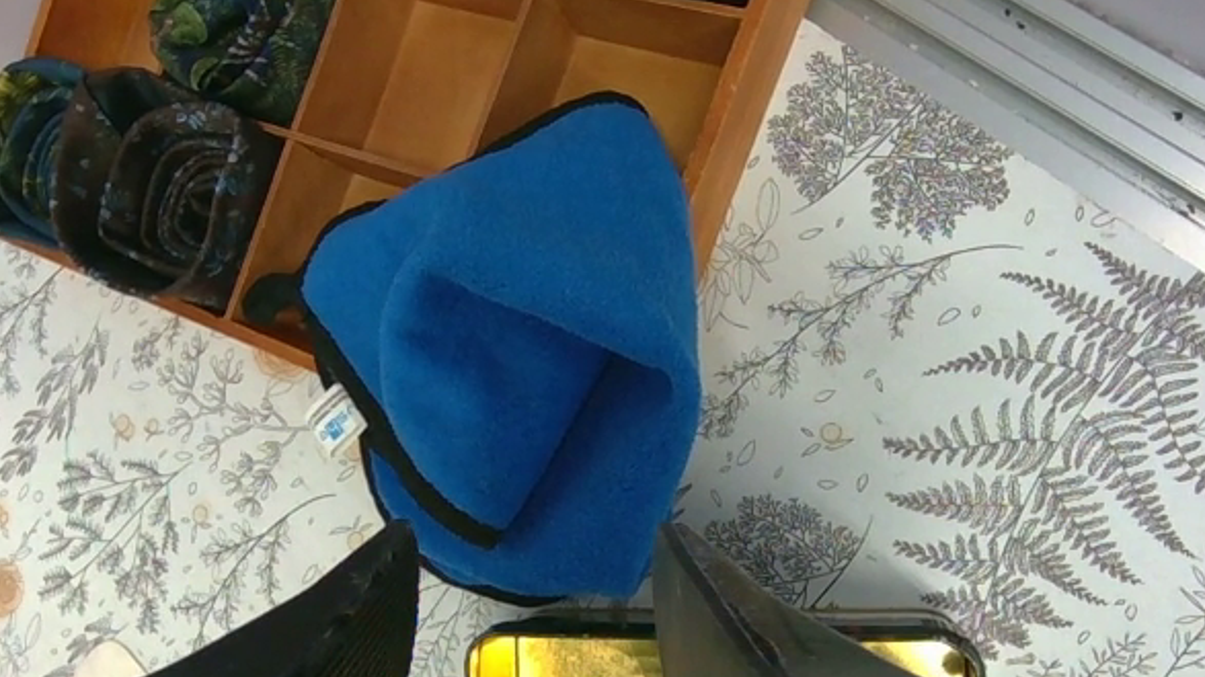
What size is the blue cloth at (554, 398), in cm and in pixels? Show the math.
Real size: about 14.2 cm
Edge pixels: (455, 169), (635, 585)
Size in pixels = sqrt((635 - 455)^2 + (585 - 169)^2) = 453 px
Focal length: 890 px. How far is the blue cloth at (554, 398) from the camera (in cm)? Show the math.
Depth = focal length * real size / size in pixels = 890 * 14.2 / 453 = 27.9 cm
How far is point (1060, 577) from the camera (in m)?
0.30
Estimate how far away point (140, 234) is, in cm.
39.2
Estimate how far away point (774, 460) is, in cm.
33.9
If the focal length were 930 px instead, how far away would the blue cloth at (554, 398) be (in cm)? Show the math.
Depth = focal length * real size / size in pixels = 930 * 14.2 / 453 = 29.2 cm
